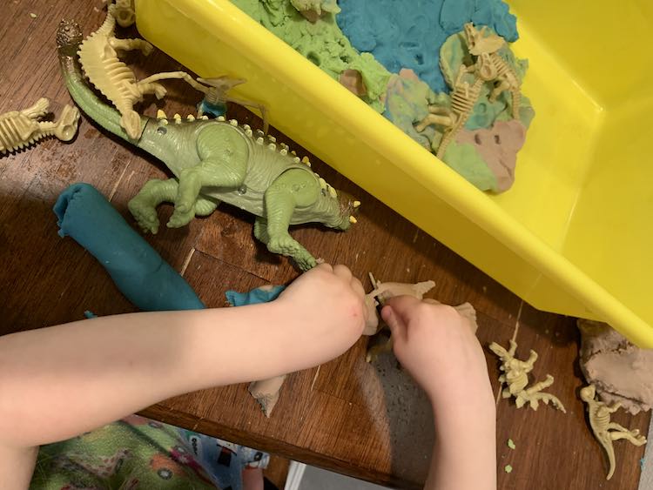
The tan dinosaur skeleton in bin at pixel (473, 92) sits 0.744 meters from the camera.
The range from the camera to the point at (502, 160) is 0.778 meters.
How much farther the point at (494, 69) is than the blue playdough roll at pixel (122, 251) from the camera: 0.181 meters.
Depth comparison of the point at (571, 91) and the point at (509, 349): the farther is the point at (571, 91).
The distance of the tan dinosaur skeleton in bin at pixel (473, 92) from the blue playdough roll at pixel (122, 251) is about 0.338 meters.
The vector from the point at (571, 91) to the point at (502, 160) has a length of 0.174 meters.
